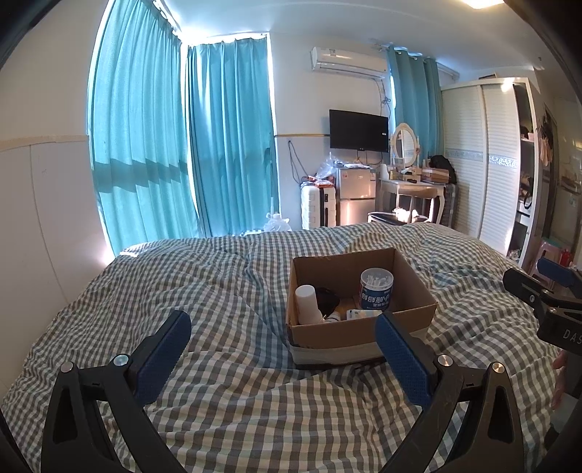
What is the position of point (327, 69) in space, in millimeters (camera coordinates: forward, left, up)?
(1846, -494, 1992)

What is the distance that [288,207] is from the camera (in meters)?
2.454

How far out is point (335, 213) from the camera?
6.839 feet

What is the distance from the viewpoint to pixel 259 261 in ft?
2.007

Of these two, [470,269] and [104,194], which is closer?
[470,269]

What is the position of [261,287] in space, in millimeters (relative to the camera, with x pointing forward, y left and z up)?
(508, 49, -88)

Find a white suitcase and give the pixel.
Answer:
[313, 206]

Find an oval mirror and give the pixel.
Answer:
[404,146]

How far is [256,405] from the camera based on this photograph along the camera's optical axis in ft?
0.664

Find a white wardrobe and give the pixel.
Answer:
(487, 160)

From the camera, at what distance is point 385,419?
21.2cm

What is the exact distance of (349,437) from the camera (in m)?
0.178

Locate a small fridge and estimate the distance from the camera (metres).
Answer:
(355, 197), 2.081 metres

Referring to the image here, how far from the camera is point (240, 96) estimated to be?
6.535 feet

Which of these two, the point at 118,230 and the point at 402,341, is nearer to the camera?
the point at 402,341

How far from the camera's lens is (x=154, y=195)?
132.6 cm

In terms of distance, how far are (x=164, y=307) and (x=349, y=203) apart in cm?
201.5

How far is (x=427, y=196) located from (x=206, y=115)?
7.444 feet

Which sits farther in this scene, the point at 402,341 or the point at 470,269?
the point at 470,269

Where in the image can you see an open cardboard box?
[403,290]

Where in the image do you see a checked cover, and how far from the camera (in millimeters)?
(226, 291), 475 millimeters

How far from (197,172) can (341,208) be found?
1.550 m

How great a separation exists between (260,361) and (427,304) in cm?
26.7
